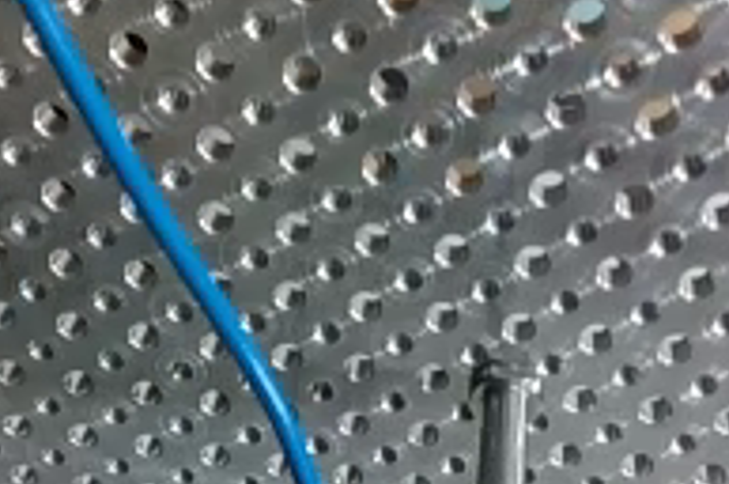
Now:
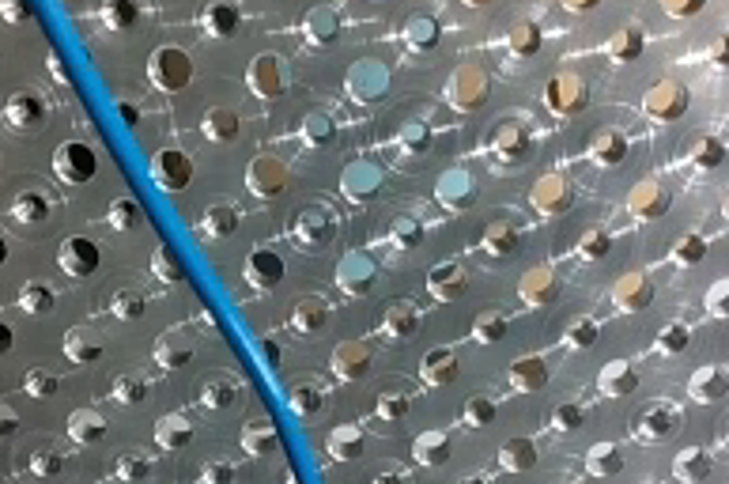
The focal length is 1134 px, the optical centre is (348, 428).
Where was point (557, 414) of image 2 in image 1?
[636, 306]
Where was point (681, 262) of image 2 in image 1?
out of view
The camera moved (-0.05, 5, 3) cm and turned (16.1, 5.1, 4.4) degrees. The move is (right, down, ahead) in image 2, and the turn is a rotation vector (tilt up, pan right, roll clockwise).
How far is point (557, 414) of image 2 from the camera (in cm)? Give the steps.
Same point in image 1: (636, 306)
Lens distortion: small
Corrected for the turn = (636, 306) rotated by (-16.1, -5.1, -4.4) degrees = (534, 608)
Parallax in y = 608 − 414 = 194 px
Pixels from centre = 608 − 428 = 180 px
Depth = (focal length × move down − pixels from centre × move ahead) ÷ parallax = (1134 × 5 − 180 × 3) ÷ 194 = (5670 − 540) ÷ 194 = 5130 ÷ 194 = 26.4 cm
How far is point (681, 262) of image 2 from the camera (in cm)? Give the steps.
Same point in image 1: out of view, so can't triangulate
Depth ≈ 24.6 cm
